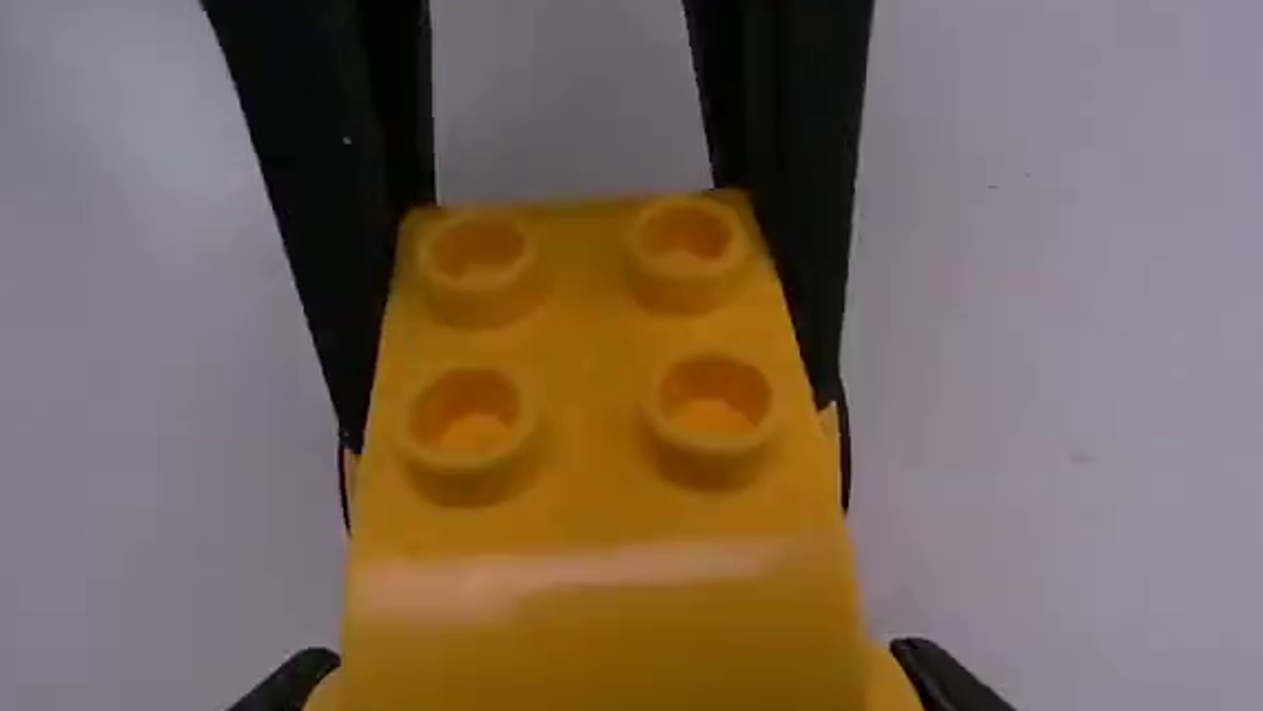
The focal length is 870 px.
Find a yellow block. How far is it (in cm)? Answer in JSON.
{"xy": [606, 685], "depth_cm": 6.1}
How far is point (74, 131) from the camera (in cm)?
19.4
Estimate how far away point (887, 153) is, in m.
0.184
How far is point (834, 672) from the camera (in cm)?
6.4
